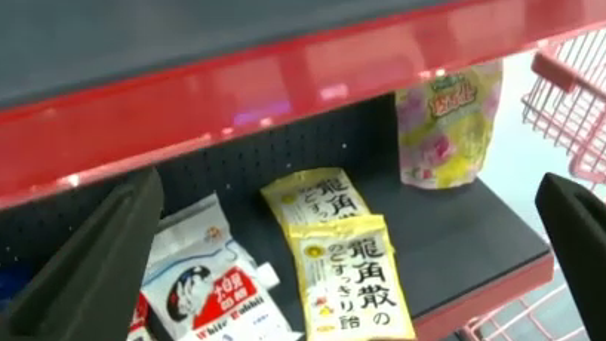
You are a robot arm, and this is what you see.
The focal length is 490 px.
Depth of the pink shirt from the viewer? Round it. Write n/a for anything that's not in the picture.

n/a

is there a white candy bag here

Yes

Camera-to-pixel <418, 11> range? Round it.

11 inches

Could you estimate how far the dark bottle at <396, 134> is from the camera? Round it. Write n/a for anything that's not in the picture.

n/a

